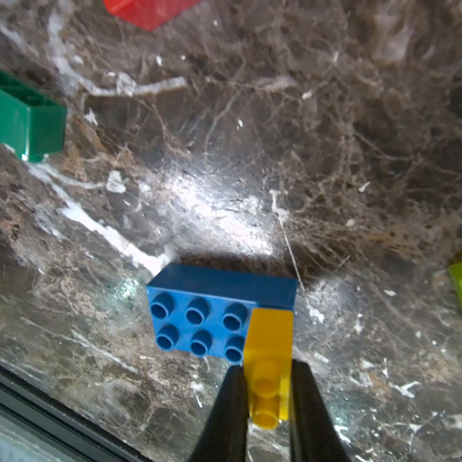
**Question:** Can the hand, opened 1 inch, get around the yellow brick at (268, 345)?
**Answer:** yes

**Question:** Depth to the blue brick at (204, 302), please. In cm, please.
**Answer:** 10.7 centimeters

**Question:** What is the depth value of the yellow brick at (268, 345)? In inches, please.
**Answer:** 3.4 inches

